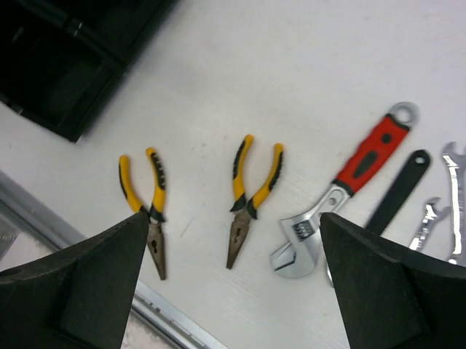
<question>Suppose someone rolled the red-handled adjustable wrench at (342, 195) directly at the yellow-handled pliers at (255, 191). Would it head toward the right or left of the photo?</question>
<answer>left</answer>
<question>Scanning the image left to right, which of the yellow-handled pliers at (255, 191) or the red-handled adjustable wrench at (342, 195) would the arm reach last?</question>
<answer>the red-handled adjustable wrench</answer>
